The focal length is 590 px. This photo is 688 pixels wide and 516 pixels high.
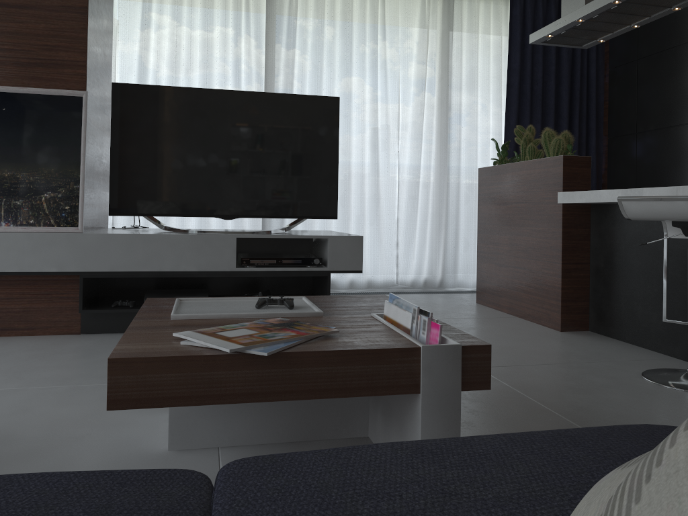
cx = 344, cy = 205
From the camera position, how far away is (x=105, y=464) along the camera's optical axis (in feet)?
4.77

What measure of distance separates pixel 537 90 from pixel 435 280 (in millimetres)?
1859

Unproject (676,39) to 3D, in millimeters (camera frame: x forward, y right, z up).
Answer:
(4458, 2495, 1245)

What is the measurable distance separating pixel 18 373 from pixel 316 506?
2000mm

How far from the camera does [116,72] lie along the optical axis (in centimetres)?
441

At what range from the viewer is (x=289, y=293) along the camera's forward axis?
11.8 ft

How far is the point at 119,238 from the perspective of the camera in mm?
2931

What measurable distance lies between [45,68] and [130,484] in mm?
2700

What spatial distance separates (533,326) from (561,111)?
248 centimetres

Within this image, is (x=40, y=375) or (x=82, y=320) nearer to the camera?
(x=40, y=375)

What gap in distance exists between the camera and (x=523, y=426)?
177 centimetres

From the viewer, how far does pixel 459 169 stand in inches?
197

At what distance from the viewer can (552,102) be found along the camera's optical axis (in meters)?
5.10

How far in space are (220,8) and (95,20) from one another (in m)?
1.60

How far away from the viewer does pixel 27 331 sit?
9.45 ft

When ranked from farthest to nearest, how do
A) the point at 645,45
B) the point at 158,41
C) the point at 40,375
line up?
1. the point at 645,45
2. the point at 158,41
3. the point at 40,375

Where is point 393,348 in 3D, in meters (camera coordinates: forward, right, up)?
(1.26, 0.11, -0.31)

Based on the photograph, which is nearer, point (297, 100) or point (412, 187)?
point (297, 100)

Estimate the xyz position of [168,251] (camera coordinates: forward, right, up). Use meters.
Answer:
(2.98, -0.88, -0.23)

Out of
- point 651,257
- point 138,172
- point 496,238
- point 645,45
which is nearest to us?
point 651,257

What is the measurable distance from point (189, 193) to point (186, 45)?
181 centimetres

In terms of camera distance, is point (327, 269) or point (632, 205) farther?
point (327, 269)

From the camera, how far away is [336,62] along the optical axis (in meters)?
4.81
